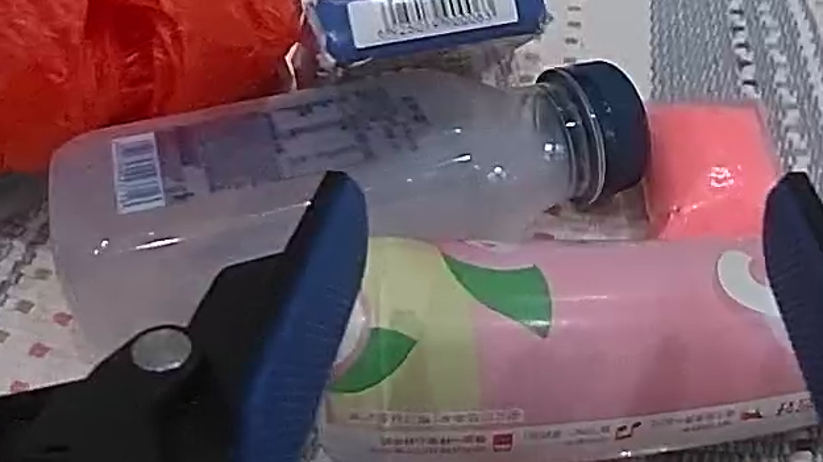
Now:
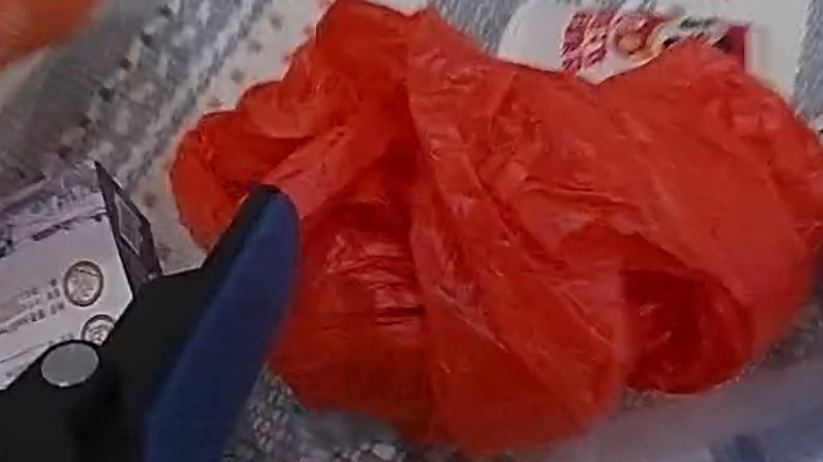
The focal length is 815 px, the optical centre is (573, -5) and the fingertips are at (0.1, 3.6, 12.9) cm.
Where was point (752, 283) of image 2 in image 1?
[194, 25]
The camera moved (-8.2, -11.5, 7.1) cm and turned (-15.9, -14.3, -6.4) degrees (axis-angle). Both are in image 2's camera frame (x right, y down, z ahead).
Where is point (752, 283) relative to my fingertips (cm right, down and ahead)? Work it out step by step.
Same point in image 1: (194, 25)
Lens distortion: significant, but it mostly cancels in the depth
With the camera's turn undone = (194, 25) rotated by (15.9, 14.3, 6.4) degrees = (424, -229)
Disparity in y = -229 − 283 = -512 px
Pixels from centre = -229 − (-5) = -224 px
Depth = (focal length × move down − pixels from centre × move ahead) / disparity = (815 × (-11.5) − (-224) × 7.1) / (-512) = (-9372.5 − (-1590.4)) / (-512) = -7782.1 / (-512) = 15.2 cm
Right of the camera ≈ 3.6 cm
Down from the camera ≈ 5.7 cm
Offset = (right, down, depth) − fingertips = (3.6, 5.7, 15.2) − (0.1, 3.6, 12.9) = (3.5, 2.1, 2.3) cm
Between the fingers? no
